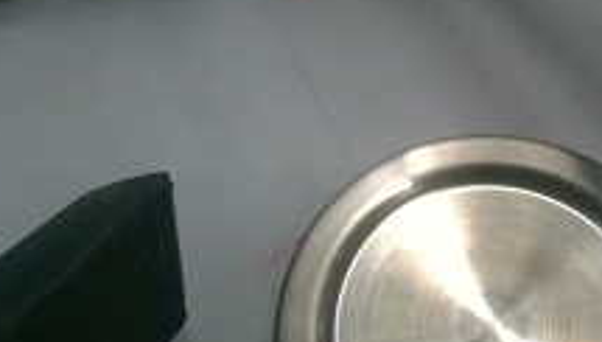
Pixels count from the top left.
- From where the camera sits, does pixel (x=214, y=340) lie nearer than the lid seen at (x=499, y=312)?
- Nope.
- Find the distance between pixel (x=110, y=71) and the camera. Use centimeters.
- 16.7 cm.
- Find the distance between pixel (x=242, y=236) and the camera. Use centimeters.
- 13.3 cm.
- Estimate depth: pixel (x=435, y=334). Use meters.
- 0.097 m.
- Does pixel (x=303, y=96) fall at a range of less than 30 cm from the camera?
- Yep.
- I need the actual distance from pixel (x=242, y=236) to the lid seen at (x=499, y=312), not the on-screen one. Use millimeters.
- 59 mm.
